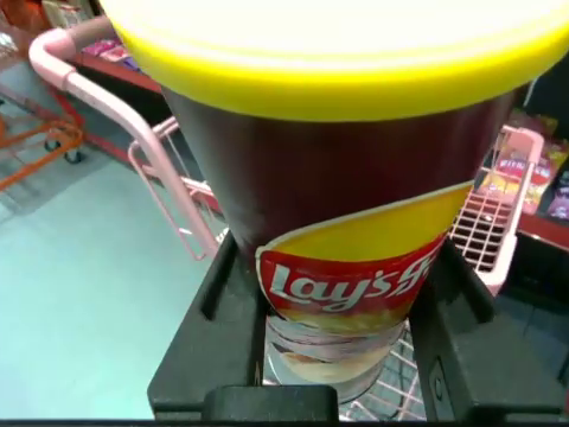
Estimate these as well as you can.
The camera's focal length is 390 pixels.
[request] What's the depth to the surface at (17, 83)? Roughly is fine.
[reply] Approximately 2129 millimeters.
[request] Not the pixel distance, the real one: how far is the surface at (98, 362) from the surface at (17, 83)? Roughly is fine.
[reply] Approximately 1774 millimeters.
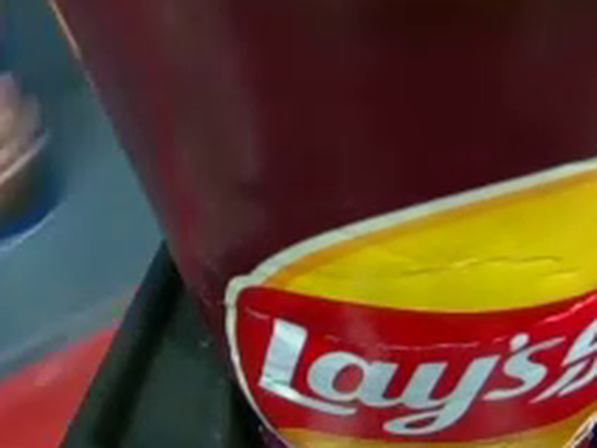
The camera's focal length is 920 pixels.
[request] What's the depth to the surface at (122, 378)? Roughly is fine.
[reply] Approximately 88 millimeters.
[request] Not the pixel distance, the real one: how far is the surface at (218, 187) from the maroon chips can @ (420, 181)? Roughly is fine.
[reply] Approximately 14 millimeters.
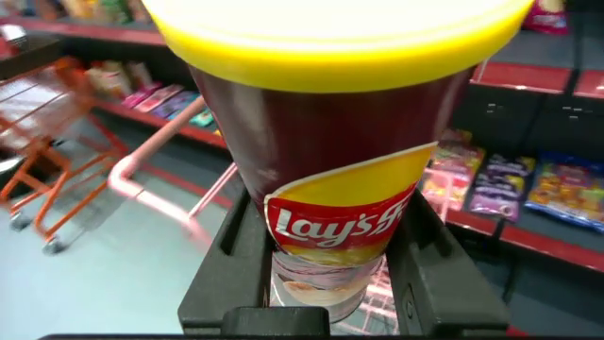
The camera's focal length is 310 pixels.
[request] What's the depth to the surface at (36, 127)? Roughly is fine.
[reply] Approximately 1446 millimeters.
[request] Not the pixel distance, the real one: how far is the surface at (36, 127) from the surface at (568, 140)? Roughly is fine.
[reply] Approximately 2083 millimeters.
